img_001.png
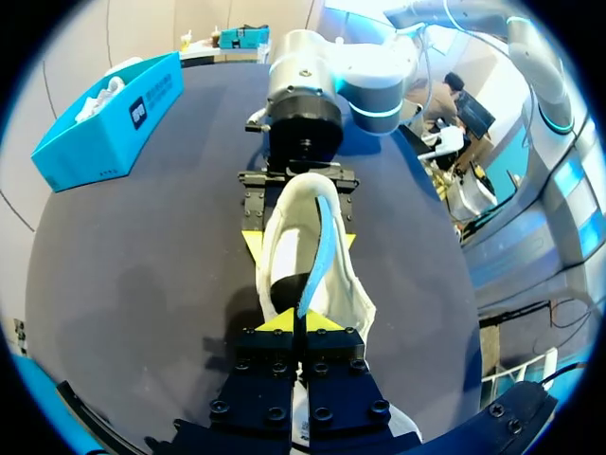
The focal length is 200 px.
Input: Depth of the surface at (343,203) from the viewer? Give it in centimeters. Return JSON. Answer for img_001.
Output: {"result_cm": 21.4}
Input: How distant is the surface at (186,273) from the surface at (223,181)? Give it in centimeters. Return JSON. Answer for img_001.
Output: {"result_cm": 14.5}
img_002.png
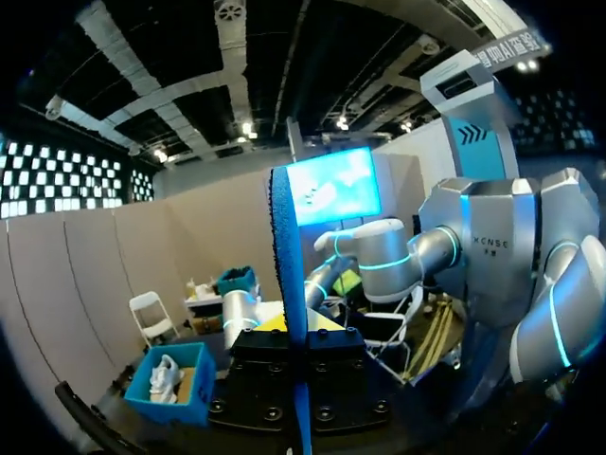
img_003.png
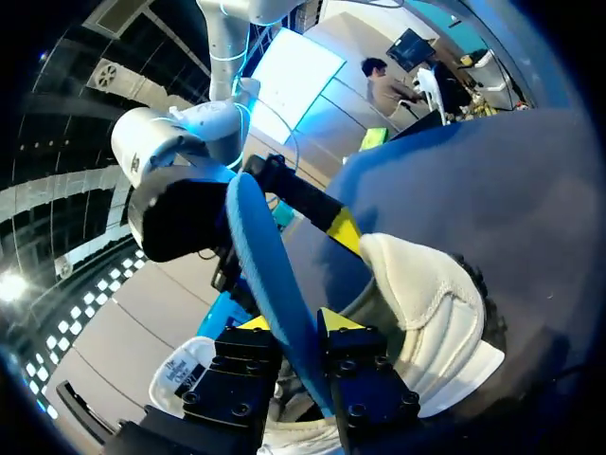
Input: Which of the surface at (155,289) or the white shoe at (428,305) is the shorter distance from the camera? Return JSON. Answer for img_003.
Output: {"result": "white shoe at (428,305)"}
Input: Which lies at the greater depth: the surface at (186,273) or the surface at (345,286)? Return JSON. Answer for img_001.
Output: {"result": "surface at (186,273)"}
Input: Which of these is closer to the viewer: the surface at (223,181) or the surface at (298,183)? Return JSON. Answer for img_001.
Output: {"result": "surface at (298,183)"}
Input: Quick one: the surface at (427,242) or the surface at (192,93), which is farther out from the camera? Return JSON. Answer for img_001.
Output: {"result": "surface at (192,93)"}
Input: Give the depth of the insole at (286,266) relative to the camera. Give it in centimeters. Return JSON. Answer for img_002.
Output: {"result_cm": 7.1}
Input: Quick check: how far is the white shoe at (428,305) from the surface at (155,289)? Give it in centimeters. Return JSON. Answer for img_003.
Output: {"result_cm": 262.6}
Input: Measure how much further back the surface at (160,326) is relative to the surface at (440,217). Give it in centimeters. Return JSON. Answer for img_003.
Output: {"result_cm": 137.6}
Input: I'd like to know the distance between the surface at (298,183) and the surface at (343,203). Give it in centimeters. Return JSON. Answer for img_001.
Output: {"result_cm": 8.2}
